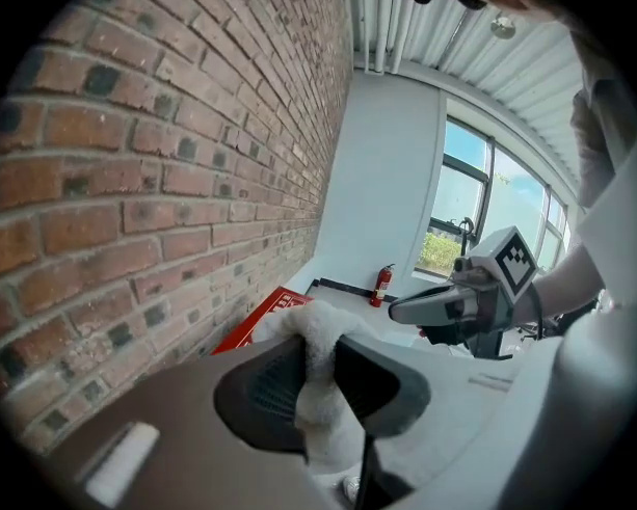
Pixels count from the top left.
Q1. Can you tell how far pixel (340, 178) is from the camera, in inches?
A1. 62 inches

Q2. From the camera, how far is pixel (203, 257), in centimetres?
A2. 31 centimetres

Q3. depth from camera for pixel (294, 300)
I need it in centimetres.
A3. 50 centimetres

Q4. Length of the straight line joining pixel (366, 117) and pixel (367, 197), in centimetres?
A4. 92 centimetres

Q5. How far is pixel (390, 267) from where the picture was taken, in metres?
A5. 1.66 metres

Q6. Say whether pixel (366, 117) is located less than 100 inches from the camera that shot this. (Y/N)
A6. Y

